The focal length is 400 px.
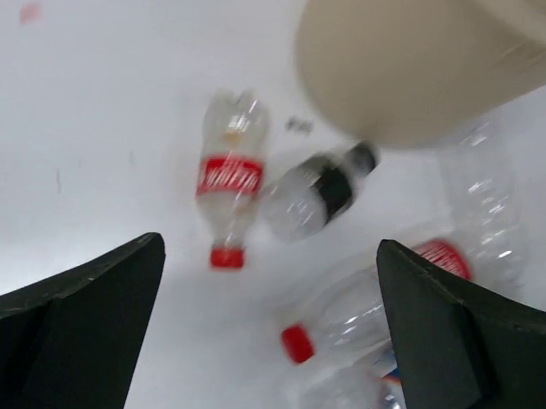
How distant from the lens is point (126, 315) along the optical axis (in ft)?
0.388

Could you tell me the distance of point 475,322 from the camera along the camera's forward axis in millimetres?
72

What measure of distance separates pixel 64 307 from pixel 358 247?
354 millimetres

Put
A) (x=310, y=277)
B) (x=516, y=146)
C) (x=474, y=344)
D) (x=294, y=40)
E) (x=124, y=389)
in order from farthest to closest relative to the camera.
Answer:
(x=516, y=146), (x=294, y=40), (x=310, y=277), (x=124, y=389), (x=474, y=344)

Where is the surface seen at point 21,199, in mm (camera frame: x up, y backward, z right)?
(4, -337, -213)

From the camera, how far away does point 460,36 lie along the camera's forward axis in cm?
23.7

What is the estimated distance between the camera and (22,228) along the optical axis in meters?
0.333

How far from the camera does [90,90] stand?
37.1cm

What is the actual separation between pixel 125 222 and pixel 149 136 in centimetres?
8.5

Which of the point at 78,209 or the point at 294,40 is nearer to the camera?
the point at 78,209

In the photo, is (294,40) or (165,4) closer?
(165,4)

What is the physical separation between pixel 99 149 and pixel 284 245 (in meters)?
0.195

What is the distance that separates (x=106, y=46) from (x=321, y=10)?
0.208 m

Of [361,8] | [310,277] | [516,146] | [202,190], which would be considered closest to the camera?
[361,8]

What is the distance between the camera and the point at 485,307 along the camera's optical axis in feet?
0.261

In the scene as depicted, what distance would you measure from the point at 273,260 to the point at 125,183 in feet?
0.510

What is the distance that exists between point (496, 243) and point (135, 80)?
0.443 metres

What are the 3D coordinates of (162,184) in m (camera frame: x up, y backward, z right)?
(0.019, -0.371, -0.103)

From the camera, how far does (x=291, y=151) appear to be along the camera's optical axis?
414 mm

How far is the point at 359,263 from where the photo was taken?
410 millimetres

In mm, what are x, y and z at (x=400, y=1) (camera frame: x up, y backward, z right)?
(132, -249, 82)

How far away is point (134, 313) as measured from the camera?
124 mm

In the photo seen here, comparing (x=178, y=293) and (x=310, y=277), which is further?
(x=310, y=277)
